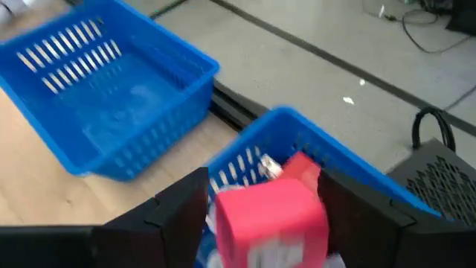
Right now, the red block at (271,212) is 0.019 metres from the gripper tips.
